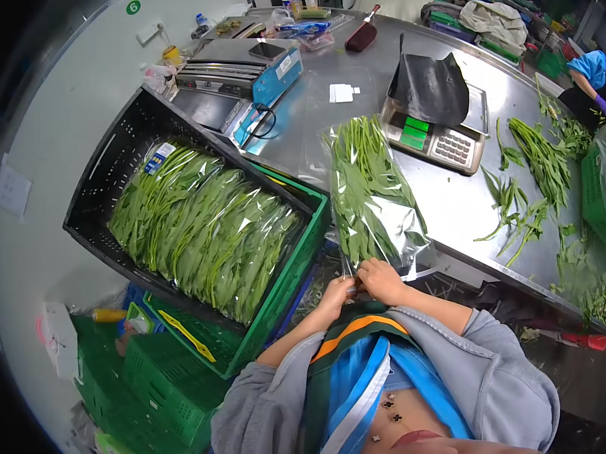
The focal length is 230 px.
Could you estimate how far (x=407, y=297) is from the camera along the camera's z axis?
1.291 feet

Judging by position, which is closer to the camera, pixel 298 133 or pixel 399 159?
pixel 399 159

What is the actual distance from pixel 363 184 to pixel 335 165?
10.0cm

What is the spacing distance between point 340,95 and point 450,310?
77.3cm

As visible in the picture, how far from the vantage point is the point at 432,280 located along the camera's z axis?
126.5cm

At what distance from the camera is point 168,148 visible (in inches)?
21.46

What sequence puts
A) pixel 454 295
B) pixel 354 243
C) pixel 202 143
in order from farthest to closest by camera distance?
pixel 454 295 → pixel 202 143 → pixel 354 243

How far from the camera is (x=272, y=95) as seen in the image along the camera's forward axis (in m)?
0.747

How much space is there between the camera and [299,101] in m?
0.793

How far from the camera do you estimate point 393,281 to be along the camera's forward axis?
41.9 centimetres

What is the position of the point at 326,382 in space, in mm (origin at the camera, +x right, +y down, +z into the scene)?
(22, 186, 234)

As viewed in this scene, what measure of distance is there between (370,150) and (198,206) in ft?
1.638

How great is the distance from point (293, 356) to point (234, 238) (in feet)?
1.254

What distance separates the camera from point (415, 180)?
62.4 centimetres

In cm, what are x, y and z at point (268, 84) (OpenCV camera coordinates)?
(-13.6, -49.0, 69.3)

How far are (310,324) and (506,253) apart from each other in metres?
0.607

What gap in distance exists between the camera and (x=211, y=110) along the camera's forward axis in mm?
720

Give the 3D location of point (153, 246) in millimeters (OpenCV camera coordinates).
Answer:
(-413, 56, 541)

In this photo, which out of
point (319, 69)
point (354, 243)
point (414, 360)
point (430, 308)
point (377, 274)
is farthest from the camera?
point (319, 69)

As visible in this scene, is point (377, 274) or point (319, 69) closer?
point (377, 274)

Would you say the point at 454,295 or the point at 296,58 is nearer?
the point at 296,58

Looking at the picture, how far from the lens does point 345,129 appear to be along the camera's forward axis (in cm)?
65.8

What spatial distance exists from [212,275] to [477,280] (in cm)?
104.3
